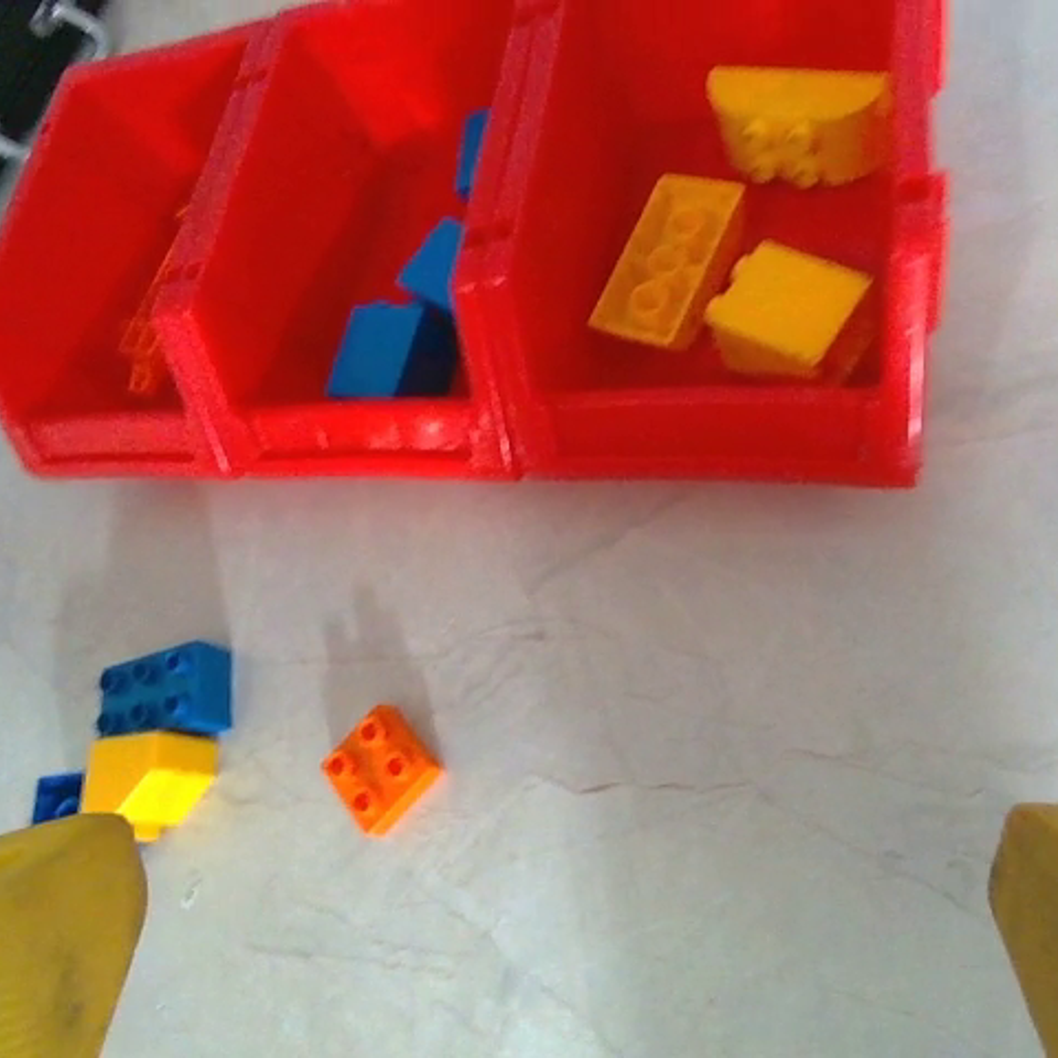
Starting at the middle of the photo, does the path to the smaller blue brick at (x=177, y=688) head away from or towards the left border? Format: JSON
=> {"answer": "towards"}
If the yellow brick at (x=148, y=776) and the small orange brick at (x=378, y=770) got mixed up and traded places, where would the yellow brick at (x=148, y=776) sit relative to the small orange brick at (x=378, y=770) afterward, left or right? Format: JSON
=> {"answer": "right"}
To line the small orange brick at (x=378, y=770) up vertically with the yellow brick at (x=148, y=776) in the picture, must the small orange brick at (x=378, y=770) slide to the left? Format: JSON
=> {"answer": "yes"}
To make the smaller blue brick at (x=177, y=688)'s bounding box enclose the yellow lego at (x=682, y=247) as well, do you extend it on the right or left side? Format: JSON
=> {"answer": "right"}
